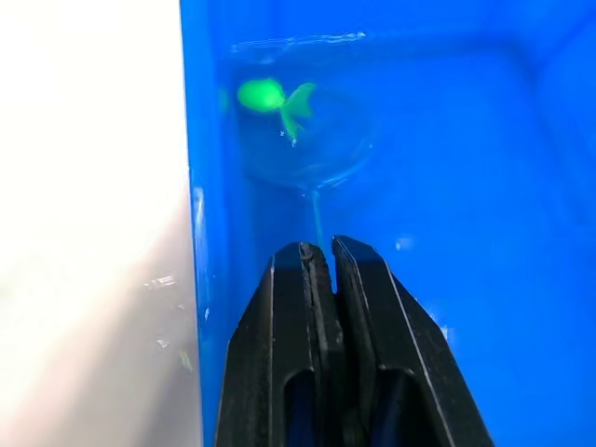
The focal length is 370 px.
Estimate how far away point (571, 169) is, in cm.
18.1
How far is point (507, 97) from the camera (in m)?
0.189
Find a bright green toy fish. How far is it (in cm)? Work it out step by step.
Pixel: (264, 97)
Opposite edges: (258, 80), (309, 116)
Apparent size = √((309 - 258)² + (116 - 80)²) = 62 px
Physical size ≈ 3.1 cm
Depth = focal length × physical size / apparent size = 370 × 3.1 / 62 = 18.5 cm
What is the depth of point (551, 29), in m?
0.183
